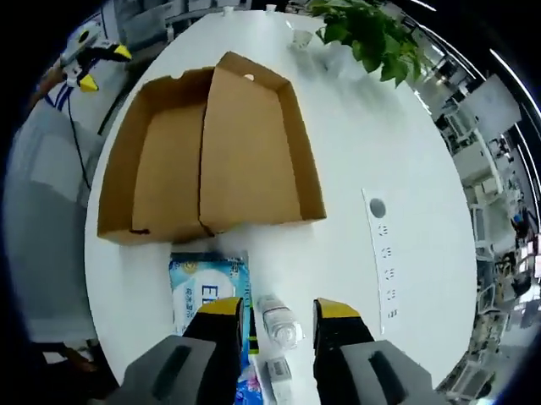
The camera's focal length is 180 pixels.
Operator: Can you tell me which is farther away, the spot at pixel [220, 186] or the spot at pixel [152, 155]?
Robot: spot at pixel [152, 155]
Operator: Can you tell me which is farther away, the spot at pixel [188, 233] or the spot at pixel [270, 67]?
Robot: spot at pixel [270, 67]
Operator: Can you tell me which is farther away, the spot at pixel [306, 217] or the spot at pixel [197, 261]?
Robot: spot at pixel [306, 217]
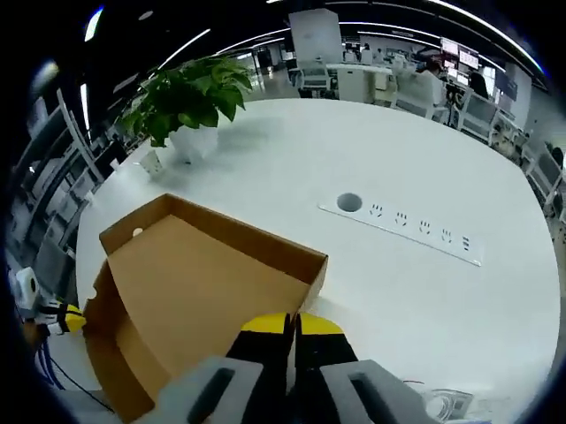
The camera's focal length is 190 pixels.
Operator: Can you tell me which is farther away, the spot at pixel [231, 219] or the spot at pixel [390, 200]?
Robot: spot at pixel [390, 200]
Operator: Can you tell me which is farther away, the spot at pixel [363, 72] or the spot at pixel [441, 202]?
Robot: spot at pixel [363, 72]
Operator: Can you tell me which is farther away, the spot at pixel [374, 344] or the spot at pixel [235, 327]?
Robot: spot at pixel [374, 344]
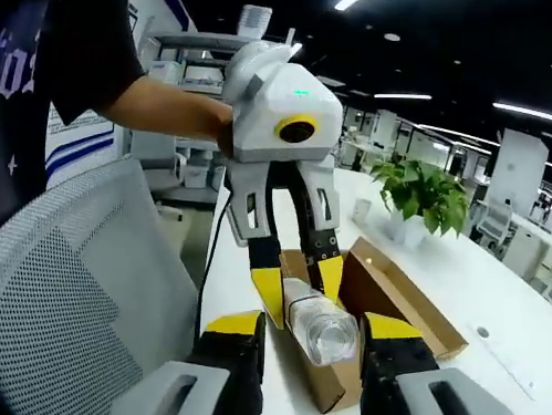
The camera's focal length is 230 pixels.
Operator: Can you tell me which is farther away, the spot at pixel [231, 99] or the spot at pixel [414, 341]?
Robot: spot at pixel [231, 99]
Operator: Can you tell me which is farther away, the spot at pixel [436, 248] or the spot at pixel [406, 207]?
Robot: spot at pixel [436, 248]
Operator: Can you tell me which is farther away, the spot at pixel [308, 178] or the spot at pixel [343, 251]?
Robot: spot at pixel [343, 251]
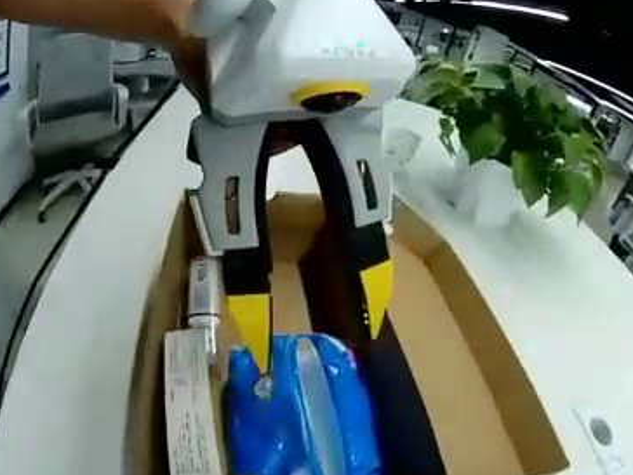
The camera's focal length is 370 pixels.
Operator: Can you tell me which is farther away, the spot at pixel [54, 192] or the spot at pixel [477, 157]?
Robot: spot at pixel [54, 192]
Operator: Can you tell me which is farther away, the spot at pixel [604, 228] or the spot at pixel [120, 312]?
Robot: spot at pixel [604, 228]
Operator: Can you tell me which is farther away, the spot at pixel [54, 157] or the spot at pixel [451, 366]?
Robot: spot at pixel [54, 157]
